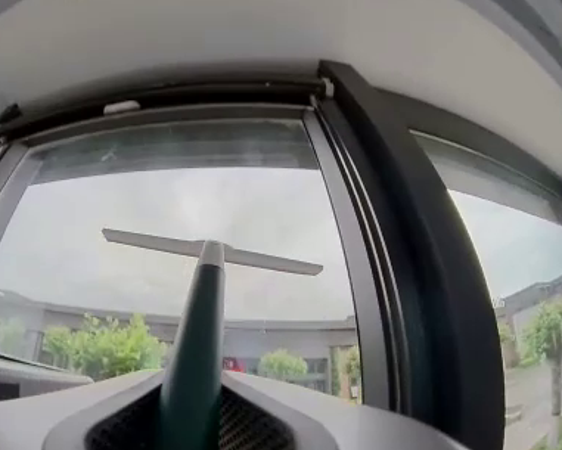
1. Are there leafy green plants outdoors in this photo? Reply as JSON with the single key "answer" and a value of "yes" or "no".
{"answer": "yes"}
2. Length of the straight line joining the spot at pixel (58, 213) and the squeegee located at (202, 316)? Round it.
49 centimetres
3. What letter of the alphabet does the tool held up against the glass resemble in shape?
The letter T
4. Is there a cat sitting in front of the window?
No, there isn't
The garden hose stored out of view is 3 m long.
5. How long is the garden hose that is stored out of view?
3 m
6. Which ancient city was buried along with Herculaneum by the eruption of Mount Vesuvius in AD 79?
Pompeii
